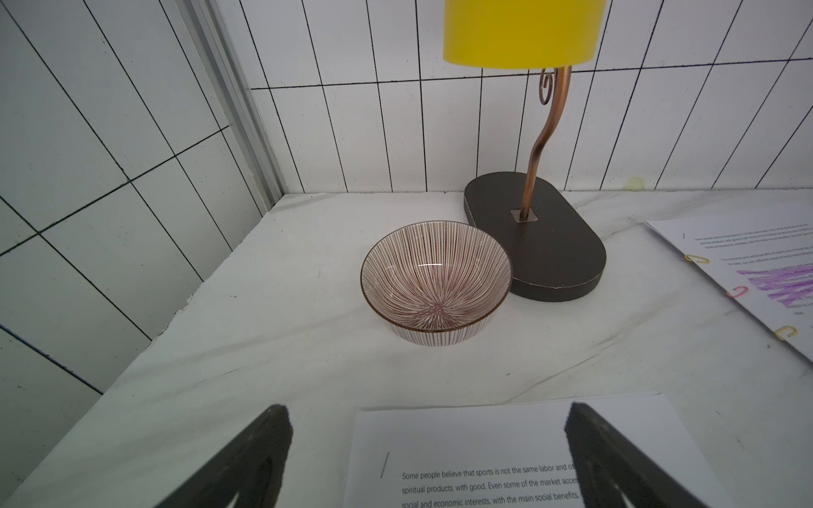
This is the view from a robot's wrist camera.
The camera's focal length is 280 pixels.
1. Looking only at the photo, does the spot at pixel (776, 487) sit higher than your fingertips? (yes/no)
no
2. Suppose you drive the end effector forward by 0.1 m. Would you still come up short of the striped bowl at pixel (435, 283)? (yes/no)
yes
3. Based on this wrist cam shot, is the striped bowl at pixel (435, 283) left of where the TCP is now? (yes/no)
no
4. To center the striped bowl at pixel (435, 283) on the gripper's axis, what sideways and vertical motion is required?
0.013 m right, 0.044 m down
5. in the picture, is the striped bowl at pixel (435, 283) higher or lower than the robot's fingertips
higher
